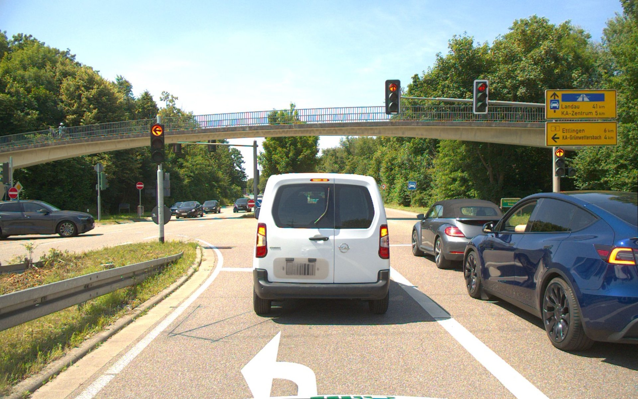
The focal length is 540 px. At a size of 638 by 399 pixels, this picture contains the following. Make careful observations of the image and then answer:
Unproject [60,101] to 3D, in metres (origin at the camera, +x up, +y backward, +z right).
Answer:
(9.65, -57.24, -28.13)

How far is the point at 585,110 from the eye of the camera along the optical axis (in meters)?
22.9

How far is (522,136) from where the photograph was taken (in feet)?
113

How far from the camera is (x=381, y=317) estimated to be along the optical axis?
6842 mm

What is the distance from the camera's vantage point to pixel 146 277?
905 centimetres

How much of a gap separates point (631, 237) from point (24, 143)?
55.8m

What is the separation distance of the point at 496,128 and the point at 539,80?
9.87 meters

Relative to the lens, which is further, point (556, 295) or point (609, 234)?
point (556, 295)

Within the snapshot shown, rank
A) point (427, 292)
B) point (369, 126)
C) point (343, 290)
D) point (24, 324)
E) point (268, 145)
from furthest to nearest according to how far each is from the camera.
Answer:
1. point (268, 145)
2. point (369, 126)
3. point (427, 292)
4. point (343, 290)
5. point (24, 324)

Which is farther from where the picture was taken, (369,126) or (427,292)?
(369,126)

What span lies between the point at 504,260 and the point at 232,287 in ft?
14.8

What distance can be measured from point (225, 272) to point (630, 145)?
73.9ft

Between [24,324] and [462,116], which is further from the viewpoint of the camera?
[462,116]

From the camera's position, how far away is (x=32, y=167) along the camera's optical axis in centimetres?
4838

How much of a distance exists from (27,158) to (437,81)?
110 feet

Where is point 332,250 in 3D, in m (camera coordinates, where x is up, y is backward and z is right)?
(-0.63, -6.57, 0.10)

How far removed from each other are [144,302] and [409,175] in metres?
52.3

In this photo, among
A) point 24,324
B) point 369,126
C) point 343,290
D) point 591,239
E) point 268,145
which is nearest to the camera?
point 24,324

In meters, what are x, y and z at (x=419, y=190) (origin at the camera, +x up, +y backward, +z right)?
(0.63, -57.11, 10.18)

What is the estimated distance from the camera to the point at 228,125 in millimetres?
38849

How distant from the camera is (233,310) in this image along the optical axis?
7261mm

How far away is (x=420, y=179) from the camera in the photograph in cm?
5731

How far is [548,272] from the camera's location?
5.74m
